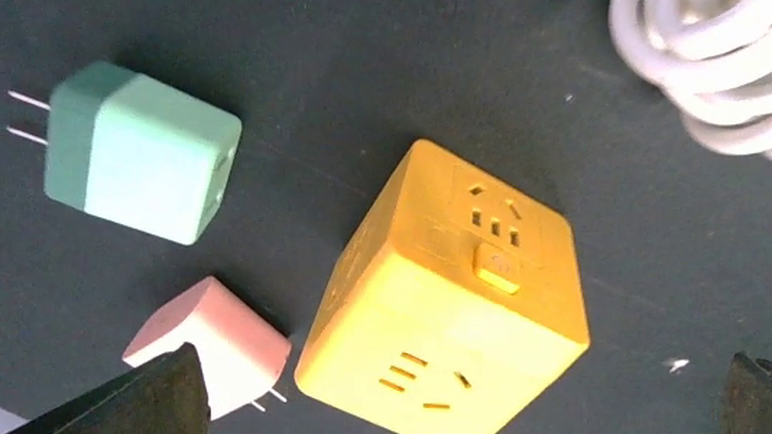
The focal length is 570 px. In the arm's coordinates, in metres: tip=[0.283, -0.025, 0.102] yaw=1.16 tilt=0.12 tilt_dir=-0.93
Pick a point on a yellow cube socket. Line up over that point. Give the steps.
Yellow cube socket: pixel (451, 317)
Where the gripper would land: (485, 139)
Error right in the picture ≈ -0.005 m
Error up in the picture ≈ -0.019 m
Picture right, in the arm's axes = (cos(yaw), sin(yaw)) = (cos(1.16), sin(1.16)) = (0.399, 0.917)
Picture up, in the arm's axes = (-sin(yaw), cos(yaw)) = (-0.917, 0.399)
Move = error right * picture right + error up * picture up = -0.005 * (0.399, 0.917) + (-0.019) * (-0.917, 0.399) = (0.015, -0.012) m
New position = tip + move = (0.283, -0.025) + (0.015, -0.012) = (0.298, -0.037) m
Distance to move = sqrt(0.015^2 + (-0.012)^2) = 0.019 m
Lined up already (within 0.02 m)? 0.019 < 0.02, so yes
